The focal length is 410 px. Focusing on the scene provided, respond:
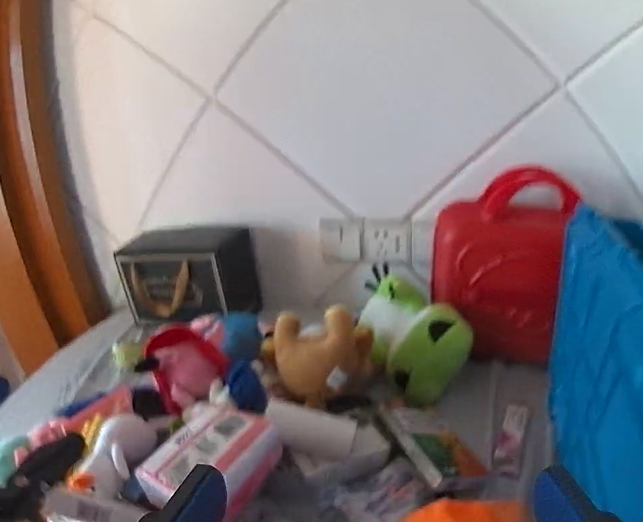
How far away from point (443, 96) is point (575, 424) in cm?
52.9

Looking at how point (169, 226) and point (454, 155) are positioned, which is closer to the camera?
point (454, 155)

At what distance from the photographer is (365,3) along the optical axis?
1.932ft

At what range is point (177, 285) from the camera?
0.749 m

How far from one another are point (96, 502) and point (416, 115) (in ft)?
2.203

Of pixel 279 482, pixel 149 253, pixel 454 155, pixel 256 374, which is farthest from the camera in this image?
pixel 149 253

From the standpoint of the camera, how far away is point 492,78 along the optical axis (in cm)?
58.1

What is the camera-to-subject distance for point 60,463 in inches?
6.27

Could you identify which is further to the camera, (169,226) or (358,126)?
(169,226)

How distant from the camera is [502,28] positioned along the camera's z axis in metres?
0.542

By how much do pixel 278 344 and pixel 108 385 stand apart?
0.424 m

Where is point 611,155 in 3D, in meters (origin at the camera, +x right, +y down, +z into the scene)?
(0.467, -0.207, 0.559)

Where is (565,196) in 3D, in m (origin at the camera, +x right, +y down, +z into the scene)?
(0.345, -0.110, 0.524)

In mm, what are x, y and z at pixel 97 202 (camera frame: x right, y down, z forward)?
(-545, -167, 904)

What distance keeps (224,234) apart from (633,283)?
0.676 metres

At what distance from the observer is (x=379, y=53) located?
2.032 feet

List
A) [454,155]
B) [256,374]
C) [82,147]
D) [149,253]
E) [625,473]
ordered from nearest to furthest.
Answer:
[625,473], [256,374], [454,155], [149,253], [82,147]

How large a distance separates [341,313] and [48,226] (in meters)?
0.784

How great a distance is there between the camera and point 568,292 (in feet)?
1.174

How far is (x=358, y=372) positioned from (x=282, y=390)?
9.3 cm

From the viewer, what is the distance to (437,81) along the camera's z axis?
61.2 cm

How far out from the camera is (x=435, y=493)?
1.295 ft

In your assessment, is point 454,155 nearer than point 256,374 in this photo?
No
